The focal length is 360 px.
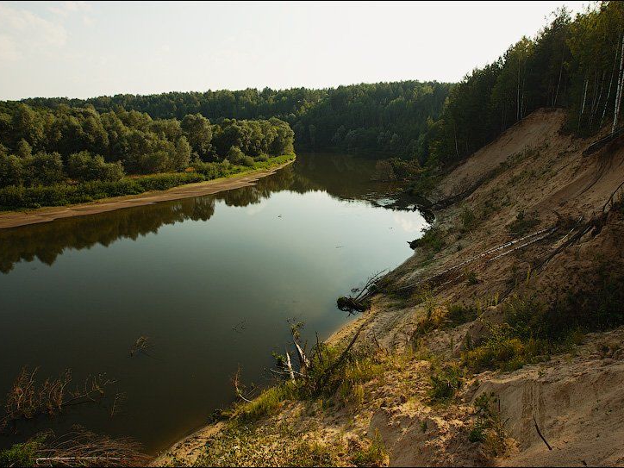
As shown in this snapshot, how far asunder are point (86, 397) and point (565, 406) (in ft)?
46.3

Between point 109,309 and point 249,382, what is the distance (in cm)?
970

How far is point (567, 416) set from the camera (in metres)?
6.47

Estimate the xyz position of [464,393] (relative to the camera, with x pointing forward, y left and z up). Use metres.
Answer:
(8.31, -3.70, -3.84)

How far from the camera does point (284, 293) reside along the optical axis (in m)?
20.2

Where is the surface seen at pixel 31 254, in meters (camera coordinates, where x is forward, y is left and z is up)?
(28.27, 20.97, -1.56)

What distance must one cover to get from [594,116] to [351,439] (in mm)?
28633

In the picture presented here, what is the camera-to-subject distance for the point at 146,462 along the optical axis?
10.3 metres

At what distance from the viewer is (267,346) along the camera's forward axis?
1537cm

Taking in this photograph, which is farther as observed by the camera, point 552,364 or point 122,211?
point 122,211

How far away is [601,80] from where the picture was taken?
79.1ft

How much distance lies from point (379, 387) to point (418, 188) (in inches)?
1494

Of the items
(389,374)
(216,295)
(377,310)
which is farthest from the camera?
(216,295)

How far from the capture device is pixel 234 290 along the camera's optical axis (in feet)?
68.3

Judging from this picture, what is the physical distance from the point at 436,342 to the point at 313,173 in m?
60.8

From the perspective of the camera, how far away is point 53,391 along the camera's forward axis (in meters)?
12.3

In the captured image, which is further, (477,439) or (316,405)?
(316,405)

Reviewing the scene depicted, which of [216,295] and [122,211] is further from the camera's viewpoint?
[122,211]

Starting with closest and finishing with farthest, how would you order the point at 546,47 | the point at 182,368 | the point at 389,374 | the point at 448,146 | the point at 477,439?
the point at 477,439
the point at 389,374
the point at 182,368
the point at 546,47
the point at 448,146

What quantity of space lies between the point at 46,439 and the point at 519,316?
47.4 ft

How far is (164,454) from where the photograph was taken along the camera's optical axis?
34.0ft

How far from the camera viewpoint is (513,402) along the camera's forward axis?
728 centimetres

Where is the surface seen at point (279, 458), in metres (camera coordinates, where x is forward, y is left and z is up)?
(8.11, 0.71, -5.07)
